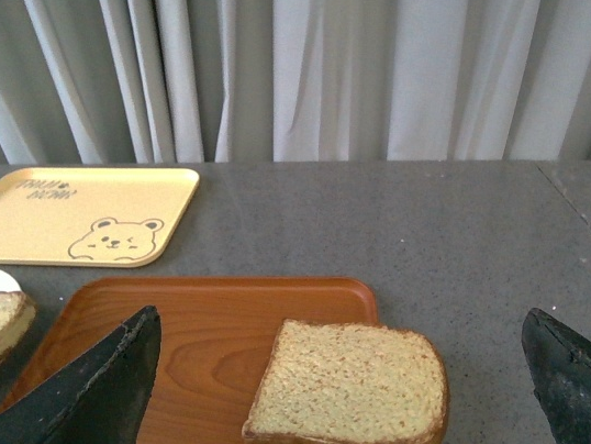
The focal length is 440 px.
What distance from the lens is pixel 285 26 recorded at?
576mm

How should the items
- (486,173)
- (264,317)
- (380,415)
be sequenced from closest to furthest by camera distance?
(380,415)
(264,317)
(486,173)

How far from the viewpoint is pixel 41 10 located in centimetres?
59.1

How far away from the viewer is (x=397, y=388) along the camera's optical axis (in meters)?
0.32

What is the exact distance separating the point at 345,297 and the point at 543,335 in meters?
0.36

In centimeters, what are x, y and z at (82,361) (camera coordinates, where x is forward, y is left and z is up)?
(7.8, 3.8, -2.5)

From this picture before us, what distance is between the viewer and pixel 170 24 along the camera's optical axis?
59.1 cm

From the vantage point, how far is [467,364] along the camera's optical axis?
0.38 m

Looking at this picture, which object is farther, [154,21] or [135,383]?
[154,21]

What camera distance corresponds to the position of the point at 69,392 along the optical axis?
7.1cm

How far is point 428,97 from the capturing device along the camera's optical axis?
61.7cm

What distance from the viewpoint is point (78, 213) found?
1.950ft

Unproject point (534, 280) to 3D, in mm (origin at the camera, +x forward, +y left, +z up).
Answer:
(459, -255, -63)

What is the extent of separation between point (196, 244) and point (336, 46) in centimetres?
32.4

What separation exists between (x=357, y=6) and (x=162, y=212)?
0.38m

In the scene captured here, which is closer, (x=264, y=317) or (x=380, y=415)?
(x=380, y=415)

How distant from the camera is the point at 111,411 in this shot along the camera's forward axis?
7.8 cm

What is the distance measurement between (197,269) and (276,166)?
0.847 feet

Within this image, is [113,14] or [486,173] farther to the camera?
[486,173]

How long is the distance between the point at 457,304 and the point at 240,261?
23.9cm

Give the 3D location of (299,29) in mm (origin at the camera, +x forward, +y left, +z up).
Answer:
(570, -5, 252)

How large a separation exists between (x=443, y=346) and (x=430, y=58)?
38.8 centimetres

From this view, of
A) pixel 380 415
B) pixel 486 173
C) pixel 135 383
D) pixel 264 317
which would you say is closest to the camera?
pixel 135 383
